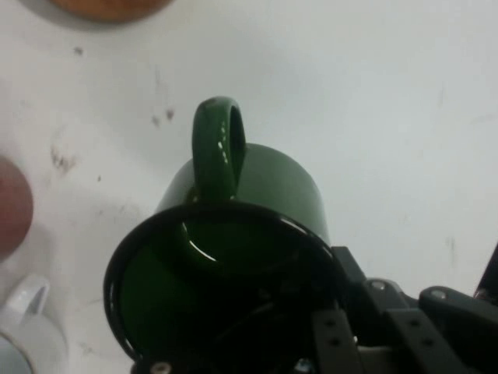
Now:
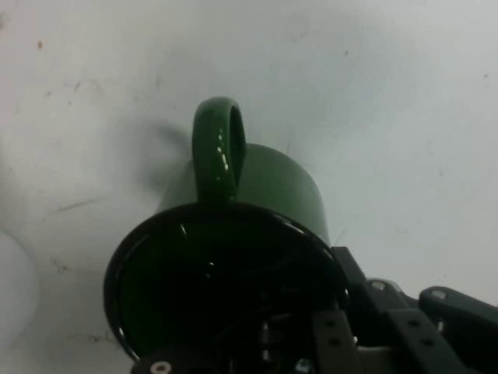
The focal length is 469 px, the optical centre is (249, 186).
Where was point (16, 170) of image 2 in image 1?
[68, 265]
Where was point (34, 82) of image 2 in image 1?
[94, 200]
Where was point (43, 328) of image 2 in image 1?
out of view
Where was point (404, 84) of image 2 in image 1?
[356, 217]
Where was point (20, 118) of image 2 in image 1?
[78, 226]
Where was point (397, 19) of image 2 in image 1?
[350, 173]
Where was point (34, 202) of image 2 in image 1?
[77, 291]
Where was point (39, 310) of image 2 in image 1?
out of view
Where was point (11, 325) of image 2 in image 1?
out of view
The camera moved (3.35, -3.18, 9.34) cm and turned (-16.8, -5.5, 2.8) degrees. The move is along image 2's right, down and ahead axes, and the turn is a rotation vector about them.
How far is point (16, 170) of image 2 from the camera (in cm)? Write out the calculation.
Match in image 1: (68, 265)
Lens distortion: small
Without the rotation = (68, 265) rotated by (16.8, 5.5, -2.8) degrees = (120, 133)
Shift in x = 120 - 16 = 104 px
Pixels from centre = 120 - 249 = -129 px
Depth = (focal length × move right - pixels from centre × move ahead) / shift = (469 × 3.35 - (-129) × 9.34) / 104 = (1571.15 - (-1204.86)) / 104 = 2776.01 / 104 = 26.7 cm
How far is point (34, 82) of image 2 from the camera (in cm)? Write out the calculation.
Match in image 1: (94, 200)
Lens distortion: small
Without the rotation = (94, 200) rotated by (16.8, 5.5, -2.8) degrees = (136, 68)
Shift in x = 136 - 34 = 102 px
Pixels from centre = 136 - 249 = -113 px
Depth = (focal length × move right - pixels from centre × move ahead) / shift = (469 × 3.35 - (-113) × 9.34) / 102 = (1571.15 - (-1055.42)) / 102 = 2626.57 / 102 = 25.8 cm
